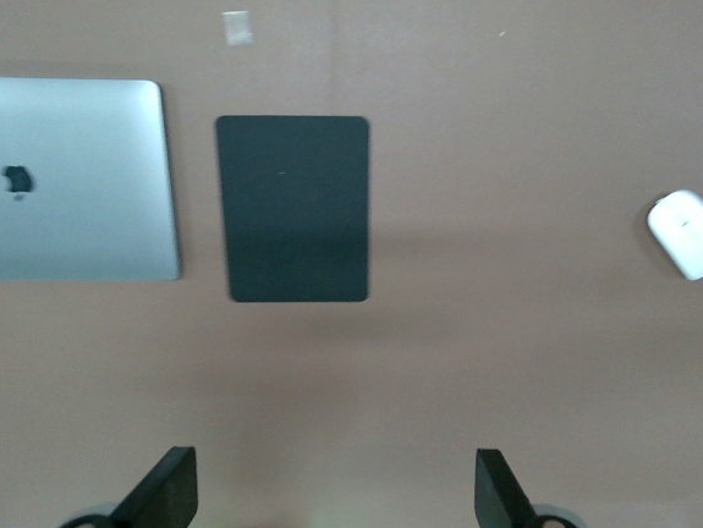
Question: So how far is point <98, 318> from point <300, 174>? Measure in millimetres. A rough figure will do. Return JSON.
Answer: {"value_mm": 294}

Question: So how far is point <408, 99> from point <537, 22>? Measure in millimetres. A rough figure will do. Return JSON.
Answer: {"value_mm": 149}

Question: So how far is point <565, 99> from point <607, 44>? Measure in millimetres. A rough figure will do. Return JSON.
Answer: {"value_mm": 66}

Question: Could you estimate how far point <408, 99> is from the camera? Measure in millimetres. A rough figure will do. Return JSON.
Answer: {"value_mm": 501}

Question: For this image, is point <607, 44> less than 200 millimeters away from the camera? Return JSON.
Answer: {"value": false}

Question: Along the viewing direction, how far away is point <98, 318>? Measure in millimetres. A rough figure will do. Return JSON.
Answer: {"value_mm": 563}

Question: Camera distance of point <565, 99>? Measure in millimetres. A rough figure will do. Return JSON.
Answer: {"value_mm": 501}

Question: depth from camera for point <283, 248>
Measure in millimetres. A rough figure will do. Return JSON.
Answer: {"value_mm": 541}

